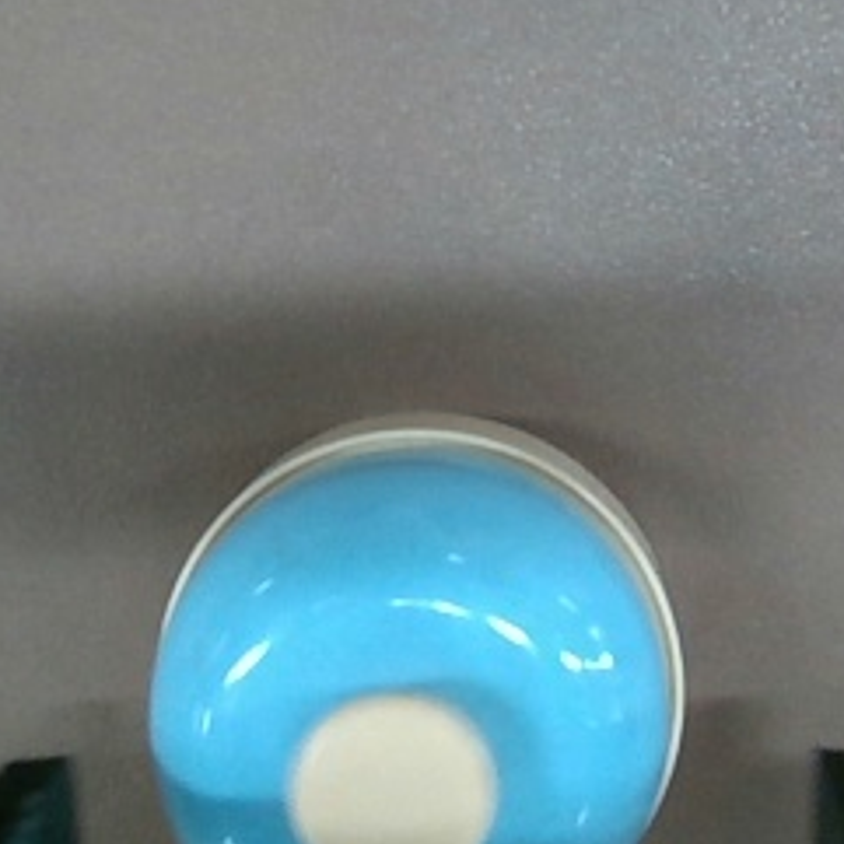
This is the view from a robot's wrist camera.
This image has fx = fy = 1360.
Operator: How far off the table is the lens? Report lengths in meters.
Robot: 0.167
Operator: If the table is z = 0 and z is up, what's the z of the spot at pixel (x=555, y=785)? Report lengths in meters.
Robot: 0.034
